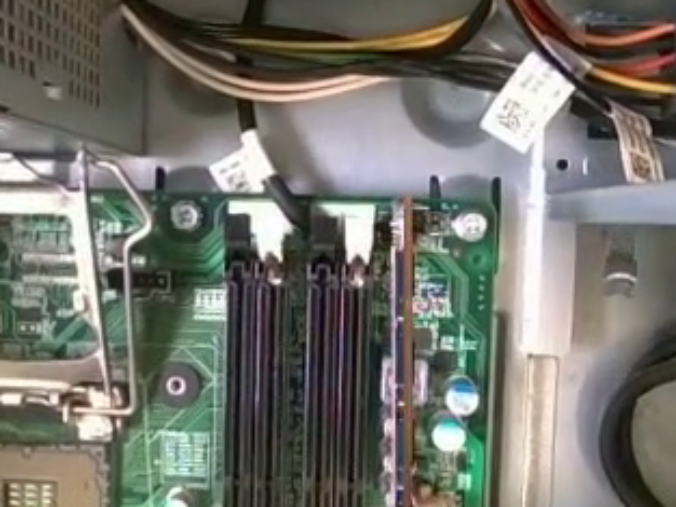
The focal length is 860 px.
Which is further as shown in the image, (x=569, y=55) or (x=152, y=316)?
(x=152, y=316)

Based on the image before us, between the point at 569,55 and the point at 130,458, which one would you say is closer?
the point at 569,55

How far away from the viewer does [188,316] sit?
0.718 ft

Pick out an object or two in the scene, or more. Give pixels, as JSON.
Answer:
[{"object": "ram", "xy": [407, 374]}]

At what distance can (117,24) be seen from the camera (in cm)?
20.1

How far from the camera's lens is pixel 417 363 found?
0.697ft

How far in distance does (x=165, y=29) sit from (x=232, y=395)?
0.298ft

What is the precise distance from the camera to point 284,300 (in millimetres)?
212

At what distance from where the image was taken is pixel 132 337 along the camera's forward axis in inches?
8.24

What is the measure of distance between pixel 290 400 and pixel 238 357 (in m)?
0.017

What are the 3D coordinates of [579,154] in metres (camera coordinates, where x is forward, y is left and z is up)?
(0.221, -0.063, 0.026)

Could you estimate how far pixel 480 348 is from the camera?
0.219 metres

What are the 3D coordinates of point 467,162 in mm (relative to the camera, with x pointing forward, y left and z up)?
(227, -34, 24)

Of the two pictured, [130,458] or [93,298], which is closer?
[93,298]

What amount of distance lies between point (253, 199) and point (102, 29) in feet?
0.178

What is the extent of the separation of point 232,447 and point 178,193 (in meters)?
0.066

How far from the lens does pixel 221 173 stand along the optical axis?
0.225 meters

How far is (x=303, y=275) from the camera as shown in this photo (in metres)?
0.211
